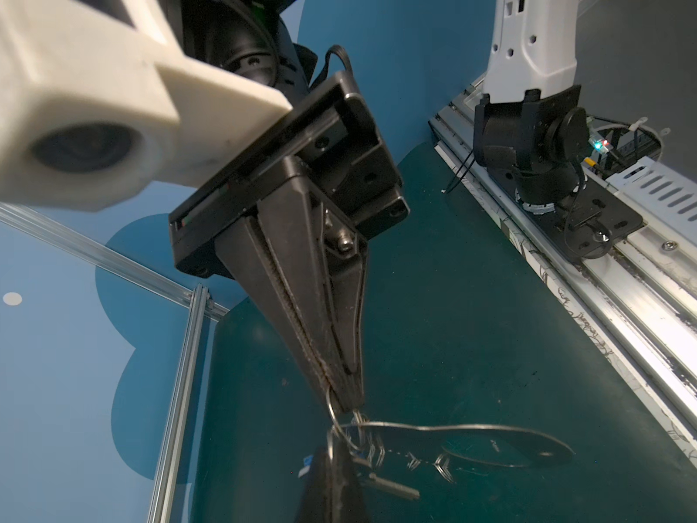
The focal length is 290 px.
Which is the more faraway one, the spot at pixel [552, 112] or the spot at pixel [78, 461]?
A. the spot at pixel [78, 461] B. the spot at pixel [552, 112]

A

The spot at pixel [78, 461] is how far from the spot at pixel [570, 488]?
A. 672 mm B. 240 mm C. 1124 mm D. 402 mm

A

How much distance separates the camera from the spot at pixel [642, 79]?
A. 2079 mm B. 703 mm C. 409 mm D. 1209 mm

C

